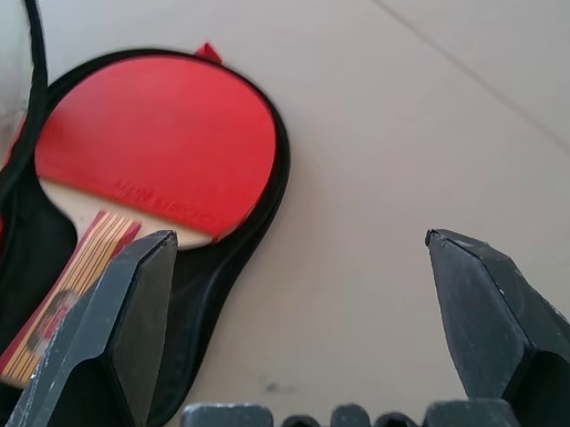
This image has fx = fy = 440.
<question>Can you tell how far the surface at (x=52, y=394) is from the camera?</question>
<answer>About 0.068 meters.</answer>
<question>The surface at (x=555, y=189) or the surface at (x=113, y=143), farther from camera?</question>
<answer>The surface at (x=555, y=189) is more distant.</answer>
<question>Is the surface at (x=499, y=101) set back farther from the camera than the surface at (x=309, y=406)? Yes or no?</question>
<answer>Yes.</answer>
